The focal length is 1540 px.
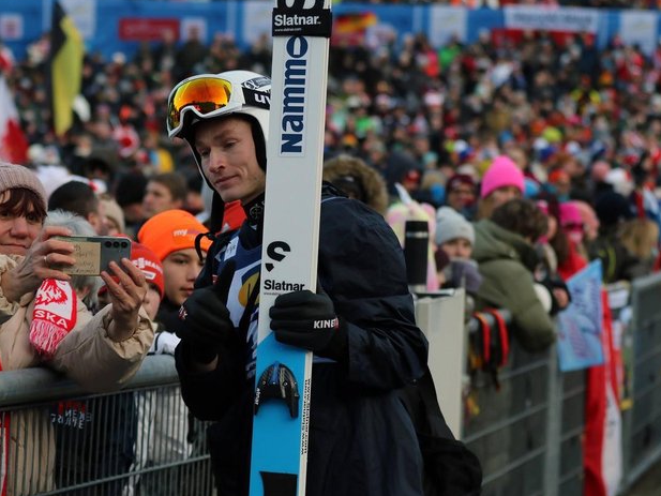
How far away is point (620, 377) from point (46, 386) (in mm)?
6240

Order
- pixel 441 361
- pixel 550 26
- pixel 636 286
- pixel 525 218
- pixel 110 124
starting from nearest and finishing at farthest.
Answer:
pixel 441 361, pixel 525 218, pixel 636 286, pixel 110 124, pixel 550 26

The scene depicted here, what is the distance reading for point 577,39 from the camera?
3205 centimetres

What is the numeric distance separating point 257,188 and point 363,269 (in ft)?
1.19

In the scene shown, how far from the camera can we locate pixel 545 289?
8.00 meters

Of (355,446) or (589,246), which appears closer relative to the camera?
(355,446)

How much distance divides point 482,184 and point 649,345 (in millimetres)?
1904

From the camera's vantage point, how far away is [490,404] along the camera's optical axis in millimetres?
6771

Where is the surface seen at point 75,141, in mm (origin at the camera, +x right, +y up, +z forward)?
(-3038, 1264, 18344)

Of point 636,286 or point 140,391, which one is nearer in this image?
point 140,391

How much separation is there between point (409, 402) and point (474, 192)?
7365 millimetres

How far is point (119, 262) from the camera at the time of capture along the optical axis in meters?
3.66

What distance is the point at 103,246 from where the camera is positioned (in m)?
3.66

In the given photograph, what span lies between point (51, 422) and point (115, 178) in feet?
25.3

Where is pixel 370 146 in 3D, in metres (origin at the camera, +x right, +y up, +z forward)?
(0.52, 1.34, 20.27)

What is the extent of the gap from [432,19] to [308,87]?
28.4 meters

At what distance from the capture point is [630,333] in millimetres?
9937

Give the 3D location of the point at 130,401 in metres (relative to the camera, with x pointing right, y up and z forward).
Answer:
(-0.56, -0.43, 4.32)

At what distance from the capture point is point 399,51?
31.2 m

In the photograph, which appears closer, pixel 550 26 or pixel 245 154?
pixel 245 154

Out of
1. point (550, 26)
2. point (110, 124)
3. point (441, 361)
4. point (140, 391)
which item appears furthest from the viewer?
point (550, 26)

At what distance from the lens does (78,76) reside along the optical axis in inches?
586

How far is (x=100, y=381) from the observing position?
3930 millimetres
